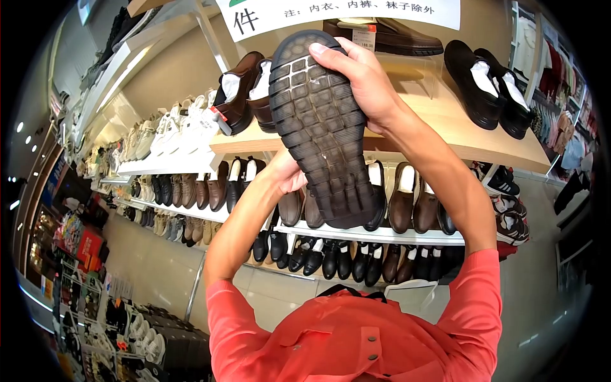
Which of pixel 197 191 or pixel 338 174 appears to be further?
pixel 197 191

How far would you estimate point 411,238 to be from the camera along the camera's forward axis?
25.95 inches

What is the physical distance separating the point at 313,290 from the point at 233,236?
1.482m

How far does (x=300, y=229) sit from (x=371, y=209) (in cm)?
54.3

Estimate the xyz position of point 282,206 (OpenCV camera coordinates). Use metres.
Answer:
(-0.098, 0.043, 0.790)

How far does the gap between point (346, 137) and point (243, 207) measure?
0.190 metres

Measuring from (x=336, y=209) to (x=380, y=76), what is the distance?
173 millimetres

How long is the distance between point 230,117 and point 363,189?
0.314m

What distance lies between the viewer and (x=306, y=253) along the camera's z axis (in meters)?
1.254

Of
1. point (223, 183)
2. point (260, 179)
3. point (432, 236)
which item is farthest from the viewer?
point (223, 183)

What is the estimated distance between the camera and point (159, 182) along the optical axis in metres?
1.019

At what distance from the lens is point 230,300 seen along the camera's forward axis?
0.260 m

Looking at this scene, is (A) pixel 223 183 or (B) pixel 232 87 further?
(A) pixel 223 183

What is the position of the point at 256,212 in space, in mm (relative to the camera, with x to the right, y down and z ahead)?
(-79, 26, 301)

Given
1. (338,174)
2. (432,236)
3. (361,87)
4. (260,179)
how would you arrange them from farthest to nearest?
1. (432,236)
2. (260,179)
3. (338,174)
4. (361,87)

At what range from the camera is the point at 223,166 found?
96.0 centimetres

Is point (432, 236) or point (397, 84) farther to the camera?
point (432, 236)

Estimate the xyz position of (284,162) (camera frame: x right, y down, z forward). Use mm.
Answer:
(-31, -47, 268)

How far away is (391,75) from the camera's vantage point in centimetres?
41.4

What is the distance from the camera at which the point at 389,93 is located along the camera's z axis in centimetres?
15.4

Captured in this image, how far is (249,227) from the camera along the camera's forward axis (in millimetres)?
307

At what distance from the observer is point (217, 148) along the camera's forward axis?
1.395ft

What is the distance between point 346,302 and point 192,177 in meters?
0.990
